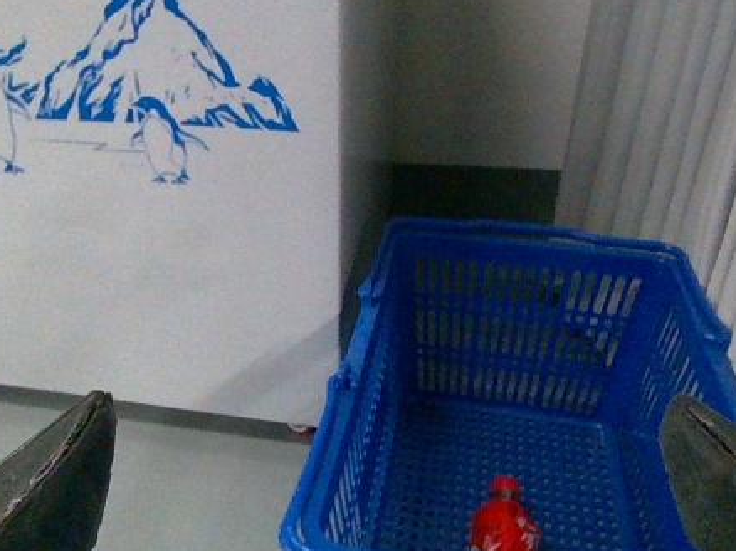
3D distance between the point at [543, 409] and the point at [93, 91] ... 0.62 m
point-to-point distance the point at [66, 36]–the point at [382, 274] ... 0.36 m
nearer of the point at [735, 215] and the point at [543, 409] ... the point at [735, 215]
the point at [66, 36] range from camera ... 0.55 m
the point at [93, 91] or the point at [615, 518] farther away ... the point at [615, 518]
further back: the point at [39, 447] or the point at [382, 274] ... the point at [382, 274]
